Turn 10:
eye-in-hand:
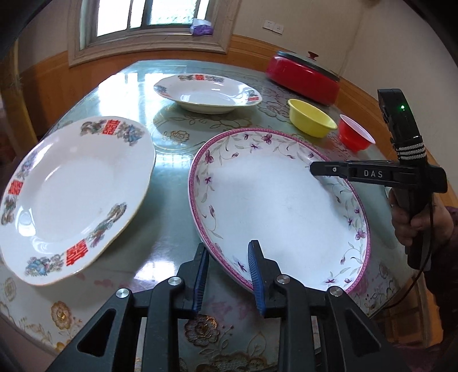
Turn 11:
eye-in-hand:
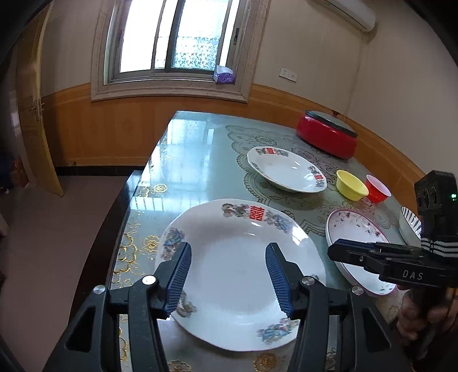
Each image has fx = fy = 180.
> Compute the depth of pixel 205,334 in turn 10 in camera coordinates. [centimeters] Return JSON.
{"result_cm": 10.0}
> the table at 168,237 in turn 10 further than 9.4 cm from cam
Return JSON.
{"result": true}
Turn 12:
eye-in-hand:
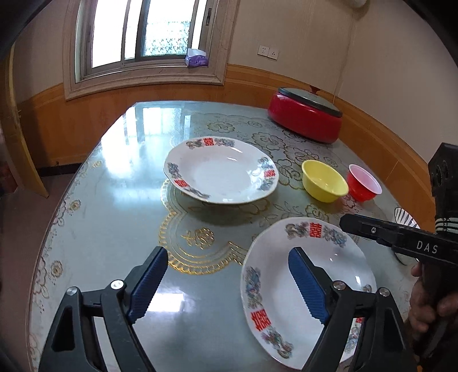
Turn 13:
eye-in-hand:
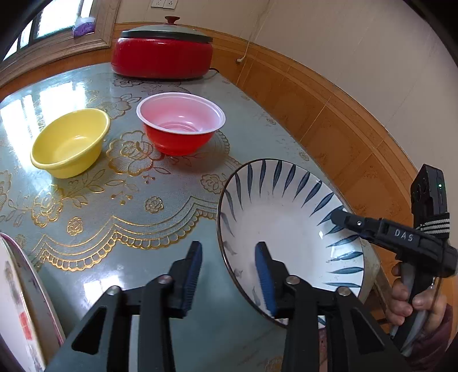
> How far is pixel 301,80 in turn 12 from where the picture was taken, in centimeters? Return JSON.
{"result_cm": 118.3}
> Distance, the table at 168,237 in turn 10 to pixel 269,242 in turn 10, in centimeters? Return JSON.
{"result_cm": 8.6}
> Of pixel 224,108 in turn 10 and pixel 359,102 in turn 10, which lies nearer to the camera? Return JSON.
{"result": "pixel 224,108 in turn 10"}
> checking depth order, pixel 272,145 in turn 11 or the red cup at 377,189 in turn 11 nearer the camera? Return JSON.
{"result": "red cup at 377,189 in turn 11"}
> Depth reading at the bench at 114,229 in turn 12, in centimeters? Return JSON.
{"result_cm": 21.9}
